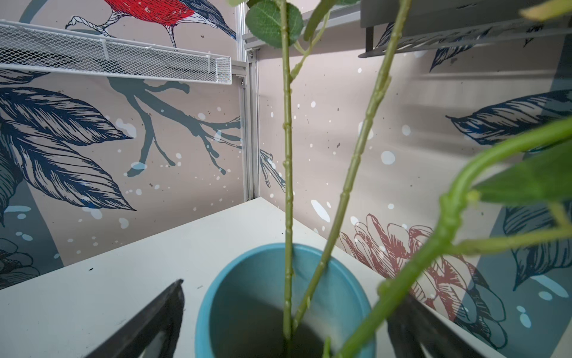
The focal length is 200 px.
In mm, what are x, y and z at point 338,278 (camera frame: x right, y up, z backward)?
(27, -49, -102)

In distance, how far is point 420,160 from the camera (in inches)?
12.53

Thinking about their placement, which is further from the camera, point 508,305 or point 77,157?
point 77,157

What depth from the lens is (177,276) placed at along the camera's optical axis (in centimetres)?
36.3

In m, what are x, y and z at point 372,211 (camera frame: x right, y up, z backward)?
(0.171, -0.066, -0.392)

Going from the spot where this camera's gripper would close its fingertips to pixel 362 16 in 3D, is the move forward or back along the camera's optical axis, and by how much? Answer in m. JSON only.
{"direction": "forward", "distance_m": 0.095}

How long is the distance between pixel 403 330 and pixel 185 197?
58.1cm

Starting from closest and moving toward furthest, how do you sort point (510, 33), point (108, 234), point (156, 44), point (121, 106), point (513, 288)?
point (510, 33) → point (513, 288) → point (156, 44) → point (121, 106) → point (108, 234)

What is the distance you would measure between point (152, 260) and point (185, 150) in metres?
0.258

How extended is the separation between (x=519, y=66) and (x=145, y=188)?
0.680 meters

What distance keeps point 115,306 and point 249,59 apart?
56.2cm

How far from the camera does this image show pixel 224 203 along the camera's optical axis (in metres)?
0.646

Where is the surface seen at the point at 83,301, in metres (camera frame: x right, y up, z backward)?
(-0.316, -0.184, -0.314)

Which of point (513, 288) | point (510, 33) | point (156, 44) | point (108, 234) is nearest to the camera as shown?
point (510, 33)

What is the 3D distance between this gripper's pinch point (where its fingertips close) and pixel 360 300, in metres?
0.035

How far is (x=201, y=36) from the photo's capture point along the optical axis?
484 millimetres

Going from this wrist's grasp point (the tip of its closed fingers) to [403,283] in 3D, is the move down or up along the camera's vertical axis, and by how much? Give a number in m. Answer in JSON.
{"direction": "up", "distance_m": 0.018}

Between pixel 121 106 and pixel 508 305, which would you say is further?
pixel 121 106

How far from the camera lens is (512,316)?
26.6cm

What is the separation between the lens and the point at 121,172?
1.484 feet

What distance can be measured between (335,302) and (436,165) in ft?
0.962

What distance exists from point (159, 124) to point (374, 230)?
0.528 meters

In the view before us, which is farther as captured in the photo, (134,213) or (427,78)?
(134,213)

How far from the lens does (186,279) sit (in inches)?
13.96

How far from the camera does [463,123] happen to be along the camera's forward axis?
0.273m

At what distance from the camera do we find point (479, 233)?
0.279 m

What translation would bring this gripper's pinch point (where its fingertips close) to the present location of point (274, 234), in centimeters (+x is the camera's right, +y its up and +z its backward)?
(-2.4, -8.1, -38.2)
